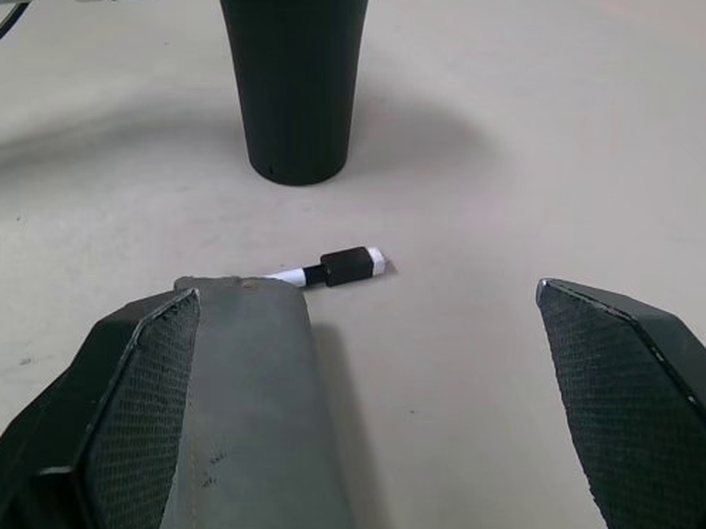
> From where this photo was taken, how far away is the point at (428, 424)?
It's about 20.6 centimetres away.
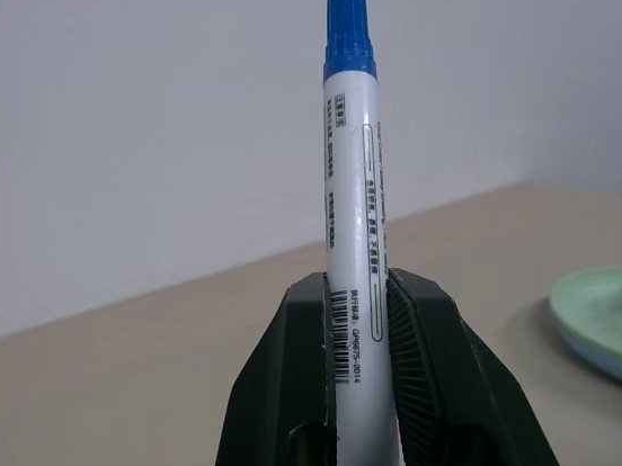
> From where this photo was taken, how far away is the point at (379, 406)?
It's about 8.3 centimetres away.
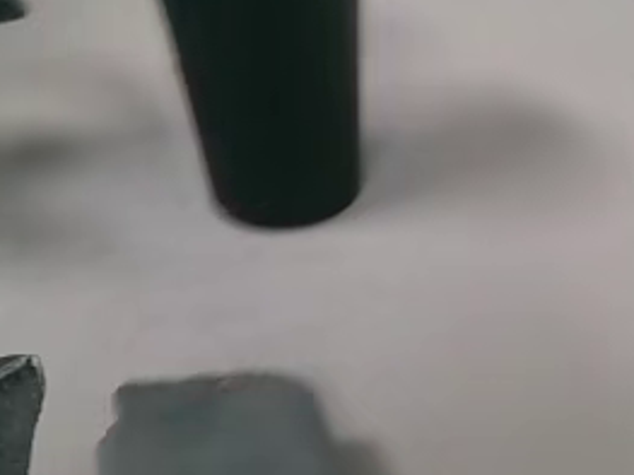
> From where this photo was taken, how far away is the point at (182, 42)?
It's about 31.7 centimetres away.
